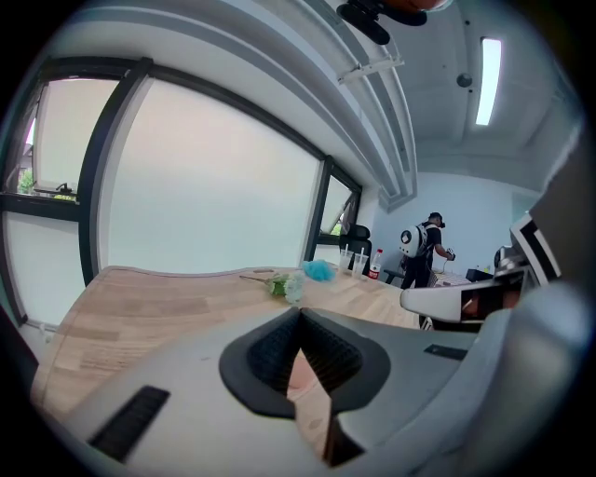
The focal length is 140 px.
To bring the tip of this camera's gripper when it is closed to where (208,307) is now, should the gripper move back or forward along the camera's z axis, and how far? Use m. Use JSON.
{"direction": "forward", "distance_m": 0.209}

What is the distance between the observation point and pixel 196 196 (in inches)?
27.96

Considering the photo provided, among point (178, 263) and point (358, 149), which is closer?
point (178, 263)

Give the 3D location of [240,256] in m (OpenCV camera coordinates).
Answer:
(-0.402, 0.155, 0.983)

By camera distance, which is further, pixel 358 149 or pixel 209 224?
pixel 358 149

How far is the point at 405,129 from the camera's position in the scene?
828mm

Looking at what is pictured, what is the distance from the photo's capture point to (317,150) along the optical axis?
48.66 inches

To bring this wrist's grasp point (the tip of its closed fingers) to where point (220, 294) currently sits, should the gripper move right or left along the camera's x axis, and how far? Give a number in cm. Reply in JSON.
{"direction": "left", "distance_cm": 24.7}

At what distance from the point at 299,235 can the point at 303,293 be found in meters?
0.871

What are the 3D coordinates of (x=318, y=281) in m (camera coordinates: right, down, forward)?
(0.119, 0.239, 0.698)

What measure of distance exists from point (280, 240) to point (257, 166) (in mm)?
632

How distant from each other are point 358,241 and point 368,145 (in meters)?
1.088

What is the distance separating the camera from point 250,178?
3.044 ft

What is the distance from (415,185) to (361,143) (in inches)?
53.26

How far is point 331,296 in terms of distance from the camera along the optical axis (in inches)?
21.77

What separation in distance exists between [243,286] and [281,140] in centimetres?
111.5

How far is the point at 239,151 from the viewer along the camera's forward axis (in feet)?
2.718

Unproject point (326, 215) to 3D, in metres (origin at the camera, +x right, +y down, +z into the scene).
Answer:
(0.401, -0.260, 1.805)

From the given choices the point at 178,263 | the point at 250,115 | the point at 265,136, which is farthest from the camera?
the point at 265,136

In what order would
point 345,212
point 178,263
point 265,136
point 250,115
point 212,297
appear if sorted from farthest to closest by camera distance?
point 345,212
point 265,136
point 250,115
point 178,263
point 212,297

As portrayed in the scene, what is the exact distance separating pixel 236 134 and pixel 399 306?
1.361 metres

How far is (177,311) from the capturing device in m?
0.261

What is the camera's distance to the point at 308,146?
1.156 metres

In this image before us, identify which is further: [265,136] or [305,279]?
[265,136]

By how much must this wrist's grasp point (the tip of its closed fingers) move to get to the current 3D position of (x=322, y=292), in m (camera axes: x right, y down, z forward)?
(0.110, 0.196, 0.477)

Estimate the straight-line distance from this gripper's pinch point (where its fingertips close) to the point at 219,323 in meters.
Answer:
0.298

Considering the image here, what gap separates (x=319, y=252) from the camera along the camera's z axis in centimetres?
161.3
